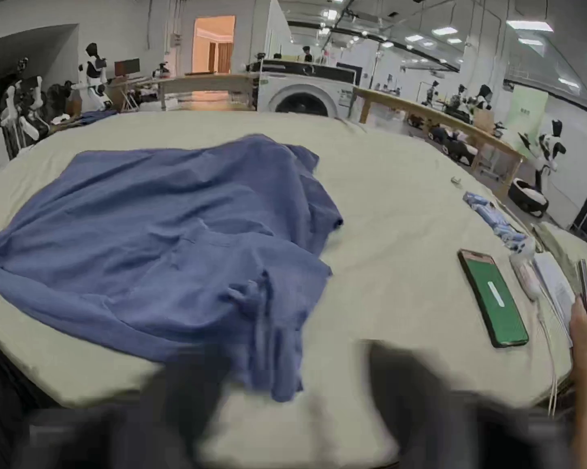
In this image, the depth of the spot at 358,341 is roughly 7.0 inches.
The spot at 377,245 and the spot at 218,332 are 8.5 inches apart.
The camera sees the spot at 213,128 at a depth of 25.2 inches.
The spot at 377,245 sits 11.2 inches from the camera.
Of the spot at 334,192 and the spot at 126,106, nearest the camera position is the spot at 334,192.
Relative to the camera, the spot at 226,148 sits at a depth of 14.7 inches.
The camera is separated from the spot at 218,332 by 6.2 inches.
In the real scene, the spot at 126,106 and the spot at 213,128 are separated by 176.1 inches, point to point.
